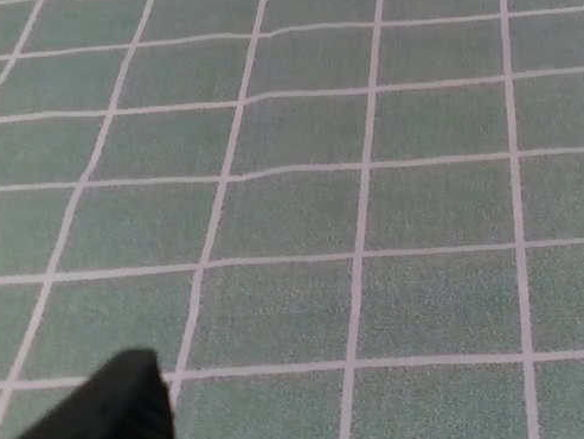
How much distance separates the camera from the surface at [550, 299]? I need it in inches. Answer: It's roughly 11.6in from the lens.
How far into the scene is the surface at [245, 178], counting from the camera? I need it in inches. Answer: Depth: 14.0in.
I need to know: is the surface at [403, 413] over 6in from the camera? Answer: Yes.
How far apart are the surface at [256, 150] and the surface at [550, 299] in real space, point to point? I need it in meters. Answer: Estimated: 0.118m.
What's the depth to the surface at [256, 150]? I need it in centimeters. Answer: 36.4cm from the camera.
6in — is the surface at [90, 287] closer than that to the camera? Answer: No.
